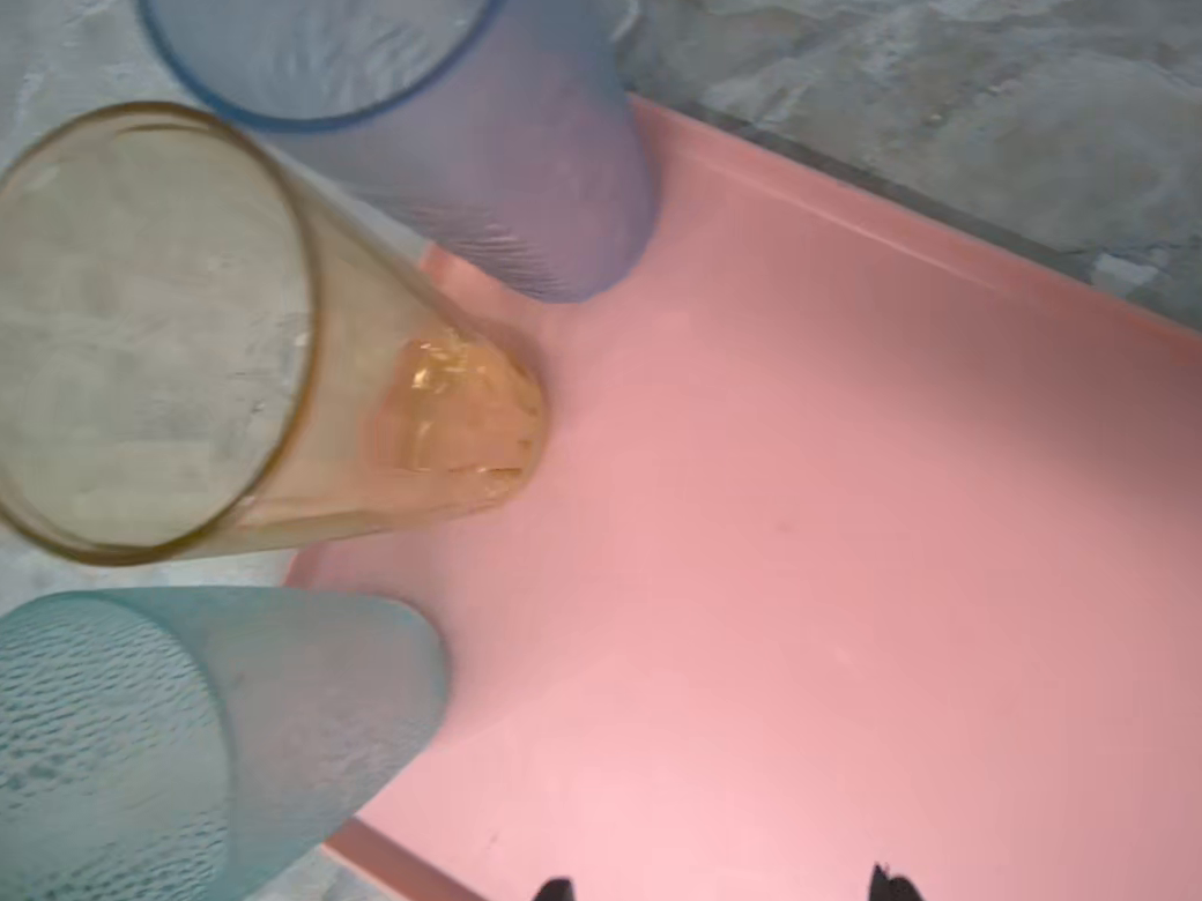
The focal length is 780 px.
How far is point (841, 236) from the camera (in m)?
0.272
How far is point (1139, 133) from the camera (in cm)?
26.3
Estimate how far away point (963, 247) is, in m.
0.262
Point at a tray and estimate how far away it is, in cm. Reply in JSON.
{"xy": [947, 580], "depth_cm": 26.0}
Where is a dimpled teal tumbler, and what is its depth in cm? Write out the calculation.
Position in the image: (169, 734)
Edge pixels: (63, 594), (268, 878)
Size in the image = √((268 - 63)² + (878 - 594)²) = 350 px
True size ≈ 7.5 cm
Distance from the camera = focal length · true size / size in the image = 780 · 7.5 / 350 = 16.7 cm
